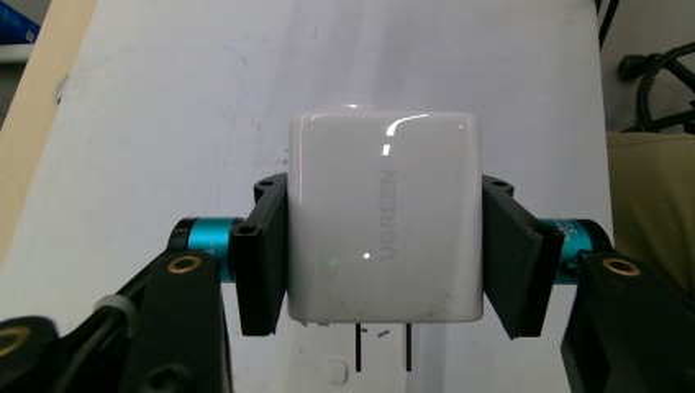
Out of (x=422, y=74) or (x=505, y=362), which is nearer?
(x=505, y=362)

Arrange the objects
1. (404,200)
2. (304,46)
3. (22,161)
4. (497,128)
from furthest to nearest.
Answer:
(22,161), (304,46), (497,128), (404,200)

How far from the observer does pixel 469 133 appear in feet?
0.30

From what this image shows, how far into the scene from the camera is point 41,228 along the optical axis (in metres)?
0.32

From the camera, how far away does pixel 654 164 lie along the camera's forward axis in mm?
367

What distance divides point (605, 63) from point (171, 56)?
3.622ft

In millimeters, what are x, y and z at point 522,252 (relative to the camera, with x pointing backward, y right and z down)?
(-75, 37, 12)

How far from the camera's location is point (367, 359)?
0.707 ft

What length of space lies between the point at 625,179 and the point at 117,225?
1.664ft

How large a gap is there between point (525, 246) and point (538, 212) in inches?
8.05

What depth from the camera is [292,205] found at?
93 mm

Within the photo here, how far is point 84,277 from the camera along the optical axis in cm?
30.1

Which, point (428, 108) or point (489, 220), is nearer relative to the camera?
point (489, 220)

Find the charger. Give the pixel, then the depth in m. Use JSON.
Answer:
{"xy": [381, 218], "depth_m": 0.091}

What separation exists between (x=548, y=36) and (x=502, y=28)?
3.7cm

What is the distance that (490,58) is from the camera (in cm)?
29.7

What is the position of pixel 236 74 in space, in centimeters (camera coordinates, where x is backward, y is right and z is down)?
(-34.0, -10.5, -11.7)

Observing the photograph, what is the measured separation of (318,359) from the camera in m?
0.22
